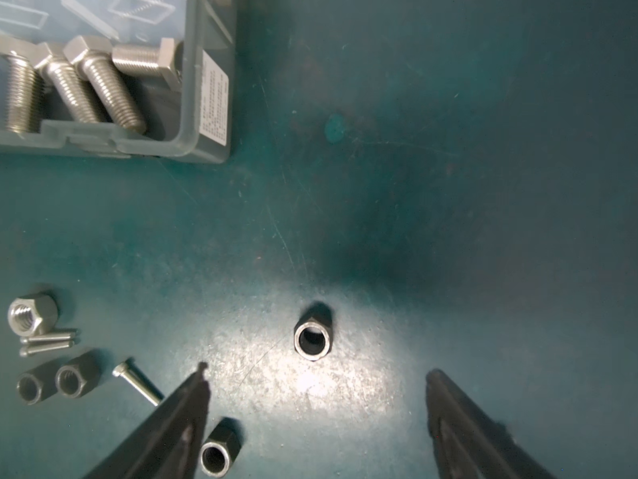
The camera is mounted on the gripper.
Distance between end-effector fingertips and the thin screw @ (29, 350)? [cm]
Approximately 21.6 cm.
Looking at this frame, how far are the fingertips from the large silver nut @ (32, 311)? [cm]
The large silver nut @ (32, 311) is 20.4 cm away.
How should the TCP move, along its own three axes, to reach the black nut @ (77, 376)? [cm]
The fingertips will meet the black nut @ (77, 376) after a gripper-frame move of 15.2 cm to the left, 6.9 cm down and 5.6 cm forward.
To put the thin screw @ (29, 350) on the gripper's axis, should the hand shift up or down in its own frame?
In the end effector's frame, pointing straight at the thin screw @ (29, 350) requires the gripper to move down.
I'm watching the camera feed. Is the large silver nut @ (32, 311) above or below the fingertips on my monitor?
In the picture, the large silver nut @ (32, 311) is above the fingertips.
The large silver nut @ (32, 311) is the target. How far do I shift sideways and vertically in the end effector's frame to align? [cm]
The alignment correction needed for the large silver nut @ (32, 311) in the tool frame is 18.5 cm to the left and 3.6 cm down.
